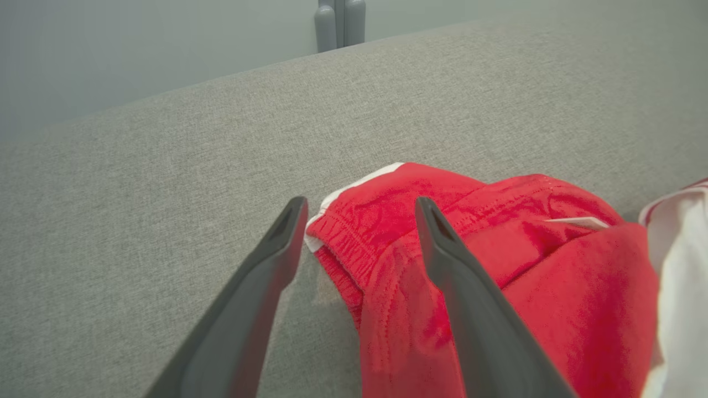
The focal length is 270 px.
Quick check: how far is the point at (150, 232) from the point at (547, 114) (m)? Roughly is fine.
About 0.31m, straight-line.
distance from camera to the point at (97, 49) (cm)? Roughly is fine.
39cm.
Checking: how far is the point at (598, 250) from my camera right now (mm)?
That's 131mm.
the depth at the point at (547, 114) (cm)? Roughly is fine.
Close to 23cm.
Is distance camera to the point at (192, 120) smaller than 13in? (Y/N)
Y.
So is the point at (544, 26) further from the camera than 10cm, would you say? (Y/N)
Y.
